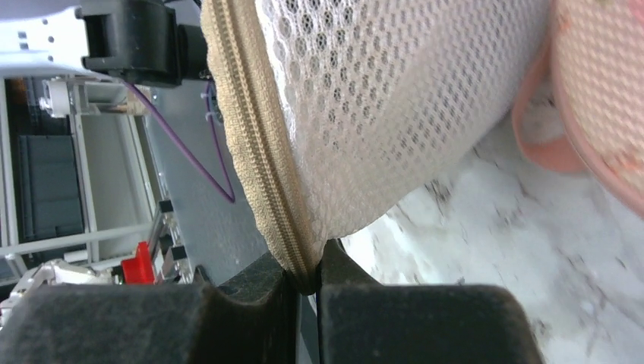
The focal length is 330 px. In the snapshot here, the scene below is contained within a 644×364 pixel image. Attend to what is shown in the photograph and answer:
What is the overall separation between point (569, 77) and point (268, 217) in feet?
0.391

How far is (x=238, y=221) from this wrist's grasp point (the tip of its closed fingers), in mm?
342

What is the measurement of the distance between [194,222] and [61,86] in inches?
14.46

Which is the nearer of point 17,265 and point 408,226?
point 408,226

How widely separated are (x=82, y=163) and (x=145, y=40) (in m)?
2.202

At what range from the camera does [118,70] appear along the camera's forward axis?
0.326m

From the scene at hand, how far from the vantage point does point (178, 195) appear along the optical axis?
0.706 meters

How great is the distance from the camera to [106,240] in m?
1.982

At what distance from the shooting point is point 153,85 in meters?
0.361

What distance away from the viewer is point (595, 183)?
147 millimetres

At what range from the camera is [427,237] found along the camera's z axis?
0.222 meters

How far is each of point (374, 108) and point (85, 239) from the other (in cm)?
233.3

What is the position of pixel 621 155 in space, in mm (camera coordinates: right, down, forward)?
(99, -10, 108)

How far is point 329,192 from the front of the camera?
8.8cm

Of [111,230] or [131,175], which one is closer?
[111,230]

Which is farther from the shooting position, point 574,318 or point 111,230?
point 111,230

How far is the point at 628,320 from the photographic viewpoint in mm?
144

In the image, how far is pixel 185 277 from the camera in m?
0.737

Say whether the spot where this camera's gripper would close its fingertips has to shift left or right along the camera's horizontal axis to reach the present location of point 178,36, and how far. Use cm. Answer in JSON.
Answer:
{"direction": "left", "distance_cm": 15.1}

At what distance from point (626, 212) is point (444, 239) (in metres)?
0.092

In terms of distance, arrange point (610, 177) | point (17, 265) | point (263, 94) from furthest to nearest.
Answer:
1. point (17, 265)
2. point (610, 177)
3. point (263, 94)

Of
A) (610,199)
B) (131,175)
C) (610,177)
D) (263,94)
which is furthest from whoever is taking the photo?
(131,175)

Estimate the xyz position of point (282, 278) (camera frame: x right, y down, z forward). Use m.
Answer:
(-0.011, 0.024, 0.083)

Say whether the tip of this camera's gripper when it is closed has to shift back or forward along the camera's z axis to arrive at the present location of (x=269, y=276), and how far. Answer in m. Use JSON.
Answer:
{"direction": "back", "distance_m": 0.066}

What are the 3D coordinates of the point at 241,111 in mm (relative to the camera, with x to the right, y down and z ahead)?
(-17, -15, 68)

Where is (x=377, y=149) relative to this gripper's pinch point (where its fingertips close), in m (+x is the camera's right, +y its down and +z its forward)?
(0.022, -0.028, -0.054)

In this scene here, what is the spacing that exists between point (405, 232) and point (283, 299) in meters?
0.184
